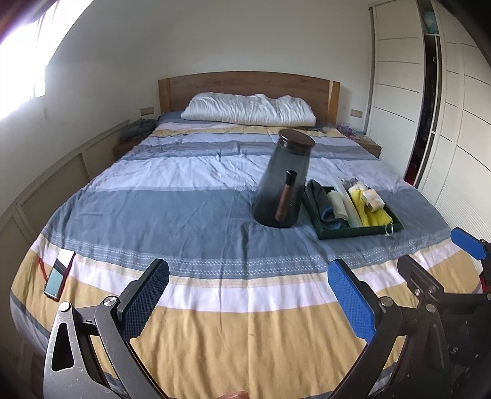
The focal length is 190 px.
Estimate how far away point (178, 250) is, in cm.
41.2
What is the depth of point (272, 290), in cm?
33.7
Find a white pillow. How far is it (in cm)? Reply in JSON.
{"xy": [250, 109], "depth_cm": 133.1}
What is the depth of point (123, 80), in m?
1.383
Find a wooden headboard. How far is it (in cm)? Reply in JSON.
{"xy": [249, 84], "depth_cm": 155.9}
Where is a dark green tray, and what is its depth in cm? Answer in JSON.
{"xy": [359, 232], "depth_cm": 44.9}
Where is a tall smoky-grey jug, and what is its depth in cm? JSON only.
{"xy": [284, 181], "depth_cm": 40.7}
